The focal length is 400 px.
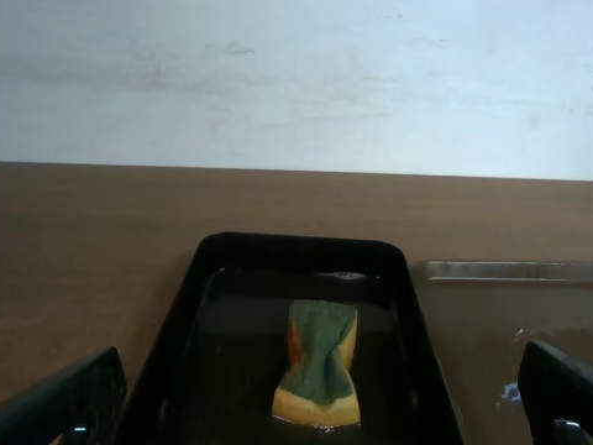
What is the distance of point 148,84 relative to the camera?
1.844ft

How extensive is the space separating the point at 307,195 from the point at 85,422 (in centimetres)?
48.0

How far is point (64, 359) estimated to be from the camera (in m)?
0.304

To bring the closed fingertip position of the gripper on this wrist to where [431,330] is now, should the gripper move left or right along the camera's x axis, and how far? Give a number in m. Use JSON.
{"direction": "right", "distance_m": 0.110}

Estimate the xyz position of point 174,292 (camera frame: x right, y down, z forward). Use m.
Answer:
(-0.110, 0.064, 0.373)

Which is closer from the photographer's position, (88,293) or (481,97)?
(88,293)

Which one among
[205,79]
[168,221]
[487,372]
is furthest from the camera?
[205,79]

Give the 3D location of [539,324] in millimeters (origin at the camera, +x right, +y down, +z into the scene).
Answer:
(221, 93, 347)

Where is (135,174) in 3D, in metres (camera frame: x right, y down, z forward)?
(-0.228, -0.068, 0.587)

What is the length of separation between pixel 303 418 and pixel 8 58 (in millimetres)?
583

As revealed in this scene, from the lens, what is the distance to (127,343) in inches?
12.58

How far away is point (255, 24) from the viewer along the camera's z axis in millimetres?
528

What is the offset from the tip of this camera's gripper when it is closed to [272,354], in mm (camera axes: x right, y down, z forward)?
(-24, 66, 212)

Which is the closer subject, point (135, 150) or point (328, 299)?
point (328, 299)

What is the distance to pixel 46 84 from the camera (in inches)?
22.03

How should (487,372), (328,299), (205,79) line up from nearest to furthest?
1. (487,372)
2. (328,299)
3. (205,79)

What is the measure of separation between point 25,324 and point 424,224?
1.379 ft

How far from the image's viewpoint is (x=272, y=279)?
383 mm

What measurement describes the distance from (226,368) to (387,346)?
126 mm

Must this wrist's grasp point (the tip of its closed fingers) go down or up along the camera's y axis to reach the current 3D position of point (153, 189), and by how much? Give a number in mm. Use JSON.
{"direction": "up", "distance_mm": 78}

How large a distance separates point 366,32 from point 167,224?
36.0cm

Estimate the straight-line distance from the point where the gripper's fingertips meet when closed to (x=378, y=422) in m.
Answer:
0.198

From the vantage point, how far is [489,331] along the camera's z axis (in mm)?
337

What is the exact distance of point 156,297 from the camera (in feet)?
1.200

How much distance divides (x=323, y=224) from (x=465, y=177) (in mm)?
299

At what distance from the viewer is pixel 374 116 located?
59.1 centimetres

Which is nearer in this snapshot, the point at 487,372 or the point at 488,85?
the point at 487,372
